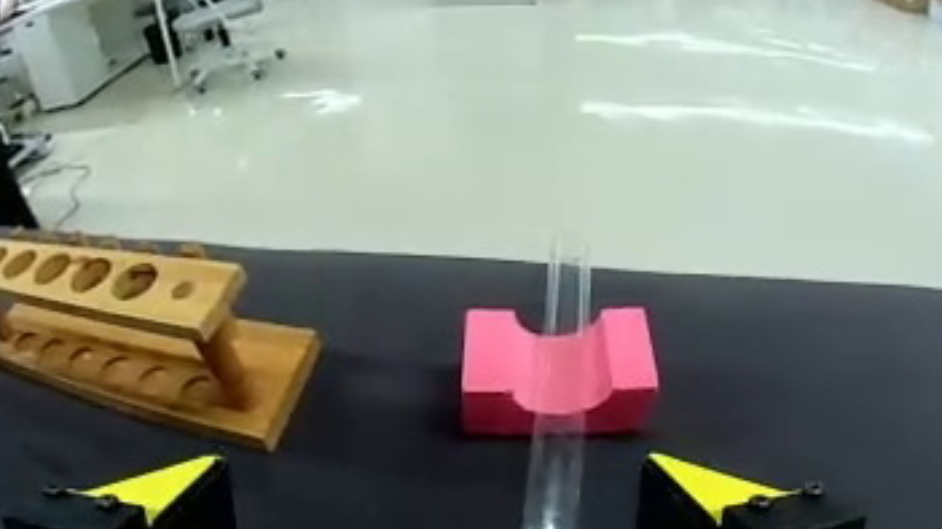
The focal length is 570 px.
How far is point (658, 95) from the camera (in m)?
2.384
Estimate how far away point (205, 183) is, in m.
2.053
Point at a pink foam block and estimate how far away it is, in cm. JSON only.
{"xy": [597, 371], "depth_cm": 23.0}
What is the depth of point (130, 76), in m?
3.343
